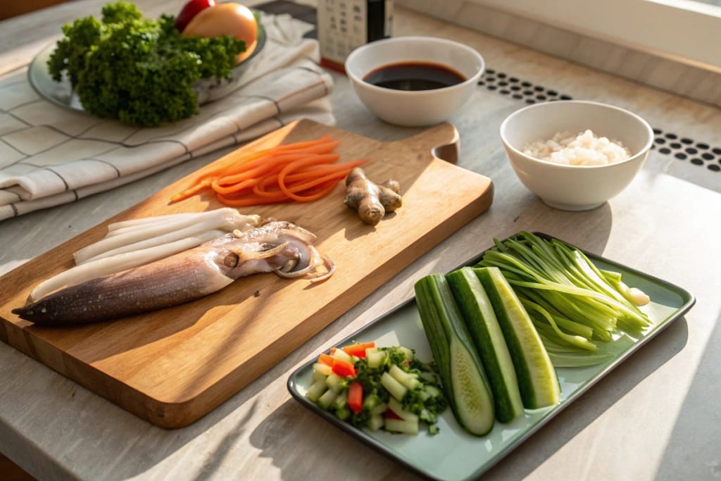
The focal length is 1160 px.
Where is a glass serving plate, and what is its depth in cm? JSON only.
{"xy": [72, 101], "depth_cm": 114.6}
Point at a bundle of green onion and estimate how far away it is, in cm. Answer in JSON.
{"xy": [569, 298], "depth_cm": 84.0}
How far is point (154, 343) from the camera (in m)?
0.84
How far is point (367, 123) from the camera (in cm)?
115.8
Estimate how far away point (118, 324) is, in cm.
85.9
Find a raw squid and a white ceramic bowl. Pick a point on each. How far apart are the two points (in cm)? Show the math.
Raw squid: pixel (183, 277), depth ≈ 87.0 cm
White ceramic bowl: pixel (575, 177), depth ≈ 94.6 cm
Difference in the image plane ≈ 31.8 cm
Depth difference = 94.6 − 87.0 = 7.6 cm
Distance = √(difference in the image plane² + depth difference²) = √(31.8² + 7.6²) = 32.7 cm
